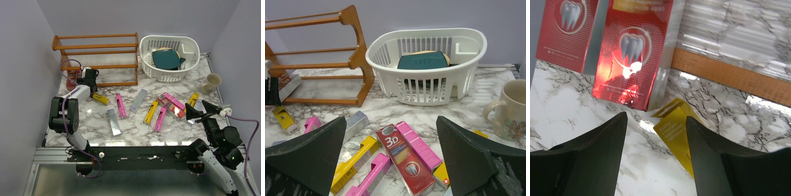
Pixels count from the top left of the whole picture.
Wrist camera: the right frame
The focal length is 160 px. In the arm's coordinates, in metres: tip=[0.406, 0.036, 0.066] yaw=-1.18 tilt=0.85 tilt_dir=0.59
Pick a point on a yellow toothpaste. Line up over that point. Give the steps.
Yellow toothpaste: pixel (678, 134)
Where the gripper would land: (662, 114)
Offset right in the image ≈ 0.021 m
Offset up in the image ≈ -0.017 m
Image right, in the arm's axes = (cos(yaw), sin(yaw)) = (cos(-1.18), sin(-1.18)) = (0.381, -0.925)
Image up, in the arm's axes = (-sin(yaw), cos(yaw)) = (0.925, 0.381)
Move = offset right * image right + offset up * image up = 0.021 * (0.381, -0.925) + (-0.017) * (0.925, 0.381) = (-0.008, -0.026) m
Target = tip + move = (0.406, 0.036) + (-0.008, -0.026) = (0.398, 0.010) m
Distance to move = sqrt((-0.008)^2 + (-0.026)^2) = 0.027 m
Lined up before the move (within 0.02 m)? 0.027 >= 0.02, so no
